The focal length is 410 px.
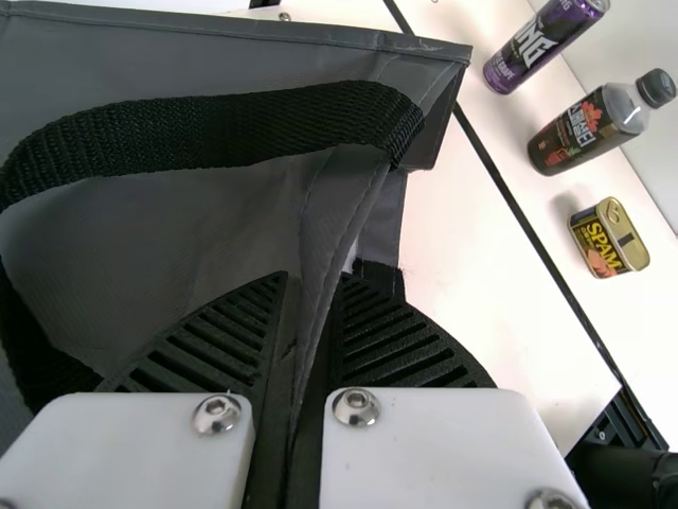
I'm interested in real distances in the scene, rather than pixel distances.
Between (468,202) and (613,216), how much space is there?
0.643ft

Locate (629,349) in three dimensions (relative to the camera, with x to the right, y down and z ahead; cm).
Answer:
(38.4, 13.3, 54.0)

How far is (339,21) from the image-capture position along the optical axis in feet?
1.664

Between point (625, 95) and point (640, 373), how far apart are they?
351 millimetres

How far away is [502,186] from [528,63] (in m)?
0.164

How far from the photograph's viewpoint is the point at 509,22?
0.657m

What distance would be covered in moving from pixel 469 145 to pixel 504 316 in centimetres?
22.0

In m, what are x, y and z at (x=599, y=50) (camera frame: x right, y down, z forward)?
(0.412, -0.313, 0.647)

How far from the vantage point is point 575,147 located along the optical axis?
0.510 metres

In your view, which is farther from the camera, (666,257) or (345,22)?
(666,257)

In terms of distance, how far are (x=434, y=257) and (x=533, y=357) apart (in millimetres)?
165

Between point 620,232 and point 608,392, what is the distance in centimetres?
19.9

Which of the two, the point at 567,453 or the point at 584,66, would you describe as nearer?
the point at 567,453

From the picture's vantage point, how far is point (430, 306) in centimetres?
43.4

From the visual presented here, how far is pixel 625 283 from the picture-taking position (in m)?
0.575

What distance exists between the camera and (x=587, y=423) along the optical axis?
18.62 inches

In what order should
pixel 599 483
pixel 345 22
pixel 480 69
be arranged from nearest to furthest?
1. pixel 599 483
2. pixel 345 22
3. pixel 480 69

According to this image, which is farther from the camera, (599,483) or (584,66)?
(584,66)

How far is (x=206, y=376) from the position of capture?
0.266 feet

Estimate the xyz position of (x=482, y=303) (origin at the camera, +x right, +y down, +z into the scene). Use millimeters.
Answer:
(161, 62, 463)

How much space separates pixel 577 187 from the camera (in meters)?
0.598

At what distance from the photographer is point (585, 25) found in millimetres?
479

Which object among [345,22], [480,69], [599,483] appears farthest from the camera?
[480,69]
